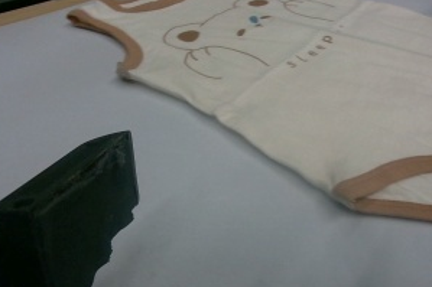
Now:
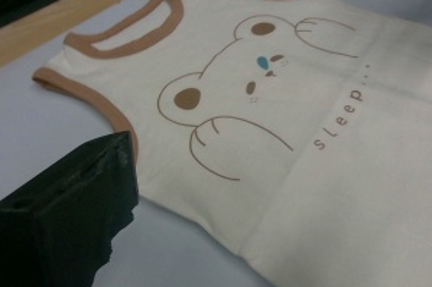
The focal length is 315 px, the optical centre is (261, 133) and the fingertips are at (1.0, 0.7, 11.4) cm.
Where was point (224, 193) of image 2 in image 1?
[207, 84]
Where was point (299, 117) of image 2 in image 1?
[278, 49]
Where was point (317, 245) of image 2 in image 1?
[278, 114]
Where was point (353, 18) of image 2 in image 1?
[334, 0]
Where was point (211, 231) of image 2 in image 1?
[191, 101]
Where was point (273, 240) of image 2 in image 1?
[242, 108]
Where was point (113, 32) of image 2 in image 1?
out of view
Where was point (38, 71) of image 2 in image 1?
[73, 11]
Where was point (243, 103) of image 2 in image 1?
[233, 40]
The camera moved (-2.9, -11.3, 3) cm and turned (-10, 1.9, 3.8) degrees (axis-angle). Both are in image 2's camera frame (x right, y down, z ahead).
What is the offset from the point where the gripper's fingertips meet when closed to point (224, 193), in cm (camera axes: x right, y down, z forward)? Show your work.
In image 1: (207, 84)
Lens distortion: small
Corrected for the turn = (207, 84) rotated by (10, -1.9, -3.8) degrees = (188, 29)
Disparity in y = 29 - 193 = -164 px
Pixels from centre = 29 - 133 = -104 px
Depth = (focal length * move down - pixels from centre * move ahead) / disparity = (315 * (-11.3) - (-104) * 3) / (-164) = (-3559.5 - (-312)) / (-164) = -3247.5 / (-164) = 19.8 cm
Right of the camera = (x - centre x) * depth / focal length = (224 - 261) * 19.8 / 315 = -2.3 cm
Down from the camera = (y - centre y) * depth / focal length = (193 - 133) * 19.8 / 315 = 3.8 cm
From the fingertips = (right, down, depth) - fingertips = (-2.3, 3.8, 19.8) - (1.0, 0.7, 11.4) = (-3.3, 3.1, 8.4) cm
Would closing now pinch that exact spot? no
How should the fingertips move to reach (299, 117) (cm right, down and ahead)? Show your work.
In image 1: (278, 49)
Lens distortion: small
Corrected for the turn = (278, 49) rotated by (10, -1.9, -3.8) degrees = (260, -14)
Disparity in y = -14 - 117 = -131 px
Pixels from centre = -14 - 133 = -147 px
Depth = (focal length * move down - pixels from centre * move ahead) / disparity = (315 * (-11.3) - (-147) * 3) / (-131) = (-3559.5 - (-441)) / (-131) = -3118.5 / (-131) = 23.8 cm
Right of the camera = (x - centre x) * depth / focal length = (299 - 261) * 23.8 / 315 = 2.9 cm
Down from the camera = (y - centre y) * depth / focal length = (117 - 133) * 23.8 / 315 = -1.2 cm
From the fingertips = (right, down, depth) - fingertips = (2.9, -1.2, 23.8) - (1.0, 0.7, 11.4) = (1.9, -1.9, 12.4) cm
Would closing now pinch that exact spot? no
